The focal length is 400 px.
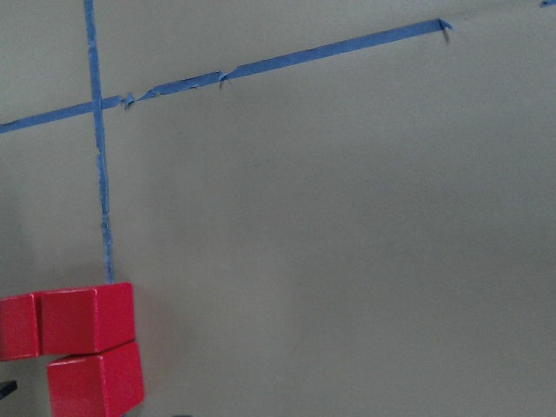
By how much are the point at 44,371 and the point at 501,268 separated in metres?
0.400

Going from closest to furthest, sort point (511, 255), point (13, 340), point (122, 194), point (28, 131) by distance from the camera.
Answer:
1. point (511, 255)
2. point (13, 340)
3. point (122, 194)
4. point (28, 131)

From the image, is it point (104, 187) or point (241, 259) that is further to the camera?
point (104, 187)

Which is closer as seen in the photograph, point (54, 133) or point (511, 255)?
point (511, 255)

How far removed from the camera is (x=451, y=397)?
0.291m

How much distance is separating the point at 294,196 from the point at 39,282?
10.07 inches

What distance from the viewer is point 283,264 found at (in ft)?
1.075

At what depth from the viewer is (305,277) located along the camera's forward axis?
1.059 ft

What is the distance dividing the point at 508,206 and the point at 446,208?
4.3 cm

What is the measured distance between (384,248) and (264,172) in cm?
11.5

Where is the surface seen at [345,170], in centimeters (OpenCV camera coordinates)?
(5.3, -2.9, 32.3)

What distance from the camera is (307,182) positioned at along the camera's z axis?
32.9cm

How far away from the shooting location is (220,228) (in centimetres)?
34.3

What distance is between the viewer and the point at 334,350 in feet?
1.026

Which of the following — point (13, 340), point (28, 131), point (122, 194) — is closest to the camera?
point (13, 340)

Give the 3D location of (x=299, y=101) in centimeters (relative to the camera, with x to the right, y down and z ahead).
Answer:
(1.7, -8.9, 33.6)

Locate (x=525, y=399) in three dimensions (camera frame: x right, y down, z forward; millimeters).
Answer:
(173, 135, 281)

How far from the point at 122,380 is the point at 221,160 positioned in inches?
7.72

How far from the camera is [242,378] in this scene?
327 millimetres

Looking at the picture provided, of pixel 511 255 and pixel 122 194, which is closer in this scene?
pixel 511 255

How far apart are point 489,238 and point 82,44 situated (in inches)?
15.83

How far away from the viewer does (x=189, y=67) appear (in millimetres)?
362

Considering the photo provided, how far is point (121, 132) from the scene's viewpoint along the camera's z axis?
372 millimetres
